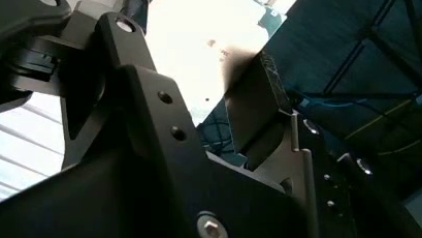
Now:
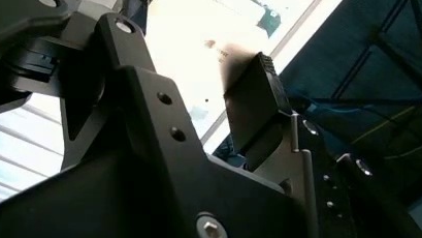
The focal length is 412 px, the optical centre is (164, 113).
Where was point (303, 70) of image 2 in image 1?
[295, 65]
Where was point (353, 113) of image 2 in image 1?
[346, 108]
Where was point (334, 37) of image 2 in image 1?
[326, 31]
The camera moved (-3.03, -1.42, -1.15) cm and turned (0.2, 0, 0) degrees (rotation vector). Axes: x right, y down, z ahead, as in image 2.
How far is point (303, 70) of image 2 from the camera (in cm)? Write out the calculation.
Match in image 1: (295, 65)
Lens distortion: small
Corrected for the turn = (295, 65) rotated by (-0.2, 0, 0) degrees = (295, 66)
Disparity in x = 295 - 303 = -8 px, too small to triangulate
Estimated depth ≈ 133.8 cm
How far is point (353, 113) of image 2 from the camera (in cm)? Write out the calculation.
Match in image 1: (346, 108)
Lens distortion: small
Corrected for the turn = (346, 108) rotated by (-0.2, 0, 0) degrees = (346, 109)
Disparity in x = 346 - 353 = -7 px, too small to triangulate
Estimated depth ≈ 143.4 cm
